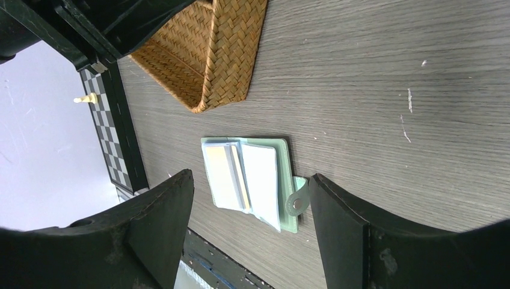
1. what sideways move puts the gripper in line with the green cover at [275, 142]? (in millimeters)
22 mm to the right.
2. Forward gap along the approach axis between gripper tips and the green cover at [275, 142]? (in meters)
0.091 m.
